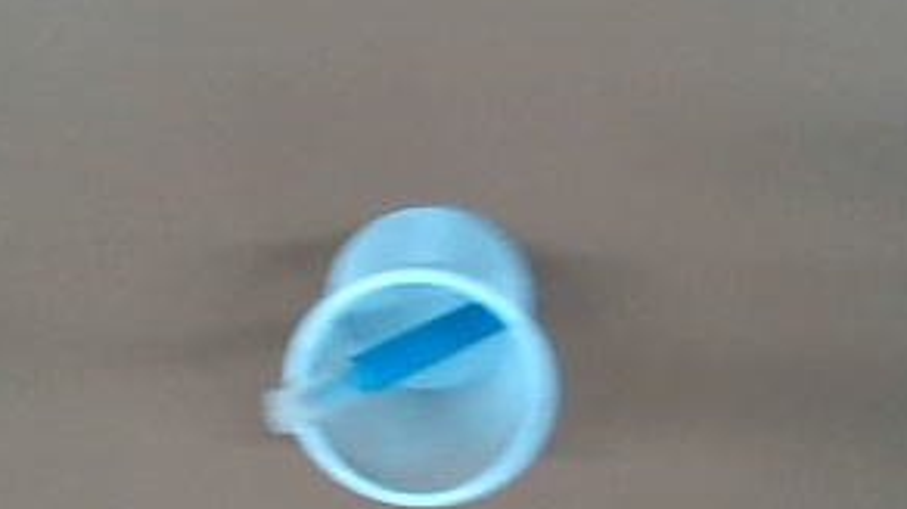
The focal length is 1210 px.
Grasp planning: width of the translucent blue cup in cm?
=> roughly 9.3 cm
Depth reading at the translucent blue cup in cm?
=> I'd estimate 50.6 cm.
